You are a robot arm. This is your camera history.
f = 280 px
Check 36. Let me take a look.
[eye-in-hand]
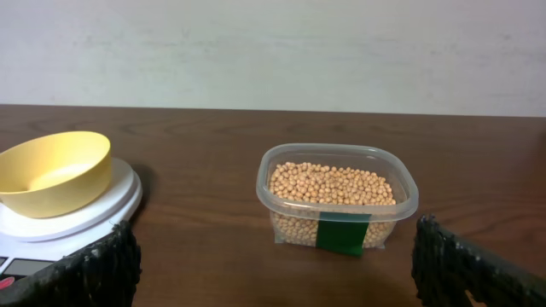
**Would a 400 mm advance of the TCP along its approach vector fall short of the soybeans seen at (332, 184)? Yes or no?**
No.

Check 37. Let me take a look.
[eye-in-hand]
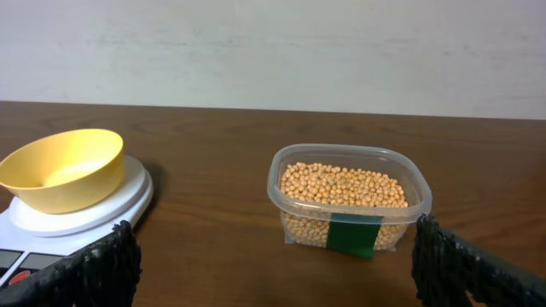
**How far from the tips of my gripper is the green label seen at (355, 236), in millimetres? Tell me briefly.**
approx 200 mm

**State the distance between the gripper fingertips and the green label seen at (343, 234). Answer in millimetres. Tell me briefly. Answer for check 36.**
The fingertips are 196 mm from the green label seen at (343, 234).

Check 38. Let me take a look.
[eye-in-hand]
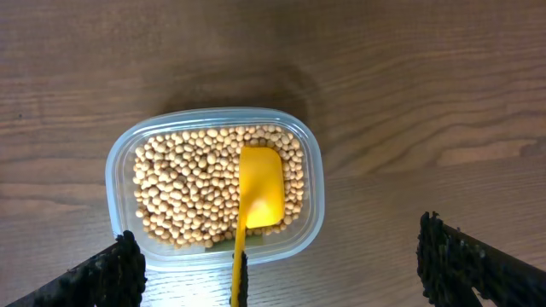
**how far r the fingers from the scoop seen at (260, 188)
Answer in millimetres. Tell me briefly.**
The fingertips are 114 mm from the scoop seen at (260, 188).

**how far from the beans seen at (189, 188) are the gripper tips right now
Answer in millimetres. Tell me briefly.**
roughly 140 mm

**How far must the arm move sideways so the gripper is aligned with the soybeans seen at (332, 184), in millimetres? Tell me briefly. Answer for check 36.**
Roughly 66 mm right.

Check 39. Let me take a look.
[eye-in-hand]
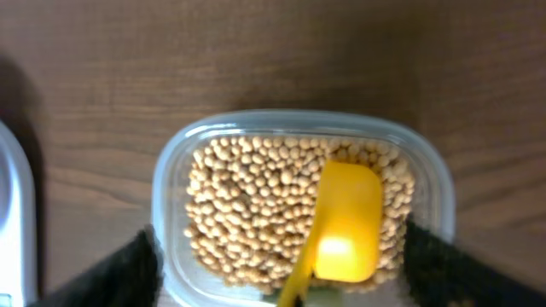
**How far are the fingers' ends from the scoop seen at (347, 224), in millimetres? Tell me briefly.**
Roughly 63 mm.

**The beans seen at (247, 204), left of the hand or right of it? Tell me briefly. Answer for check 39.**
Should be left.

